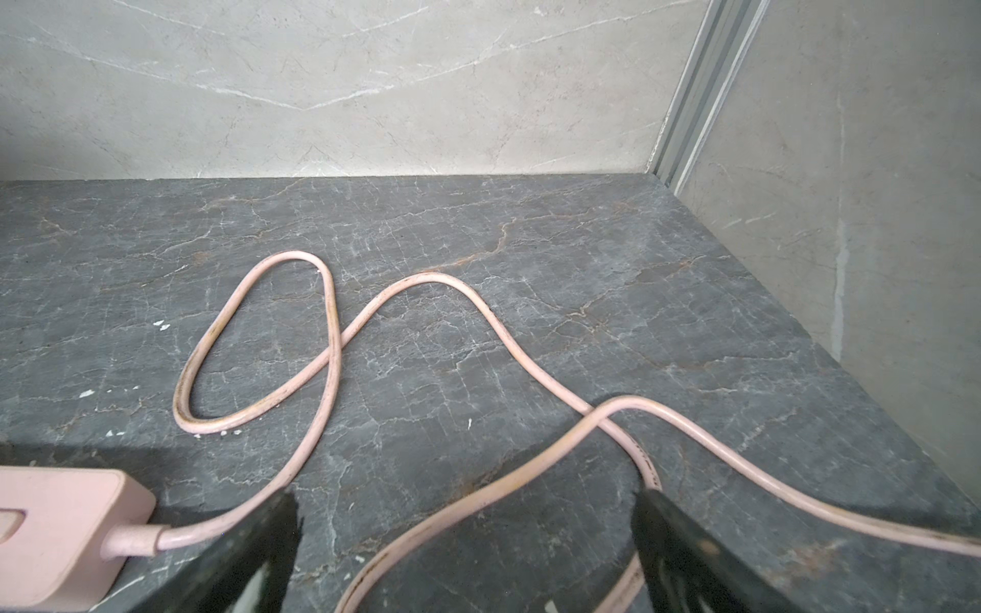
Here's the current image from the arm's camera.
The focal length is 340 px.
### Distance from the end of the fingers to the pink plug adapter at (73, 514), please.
It's 173 mm.

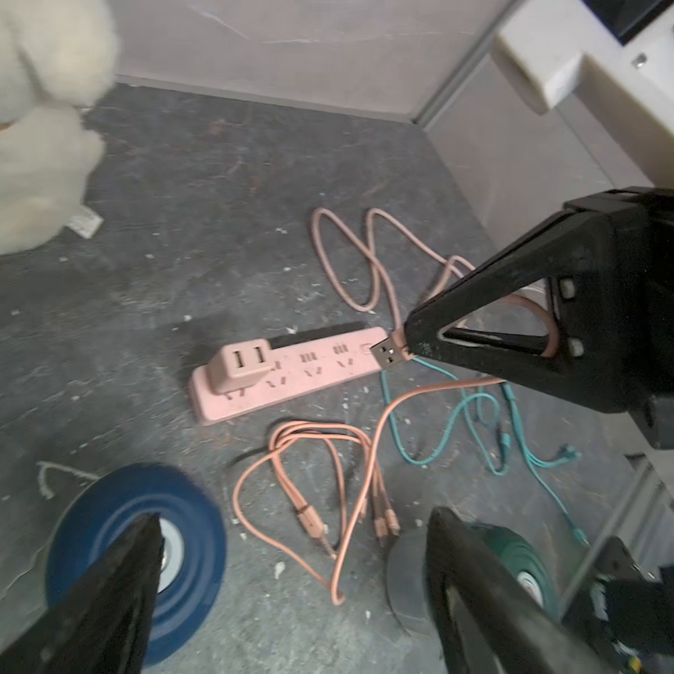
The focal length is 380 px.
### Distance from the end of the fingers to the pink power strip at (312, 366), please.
It's 272 mm.

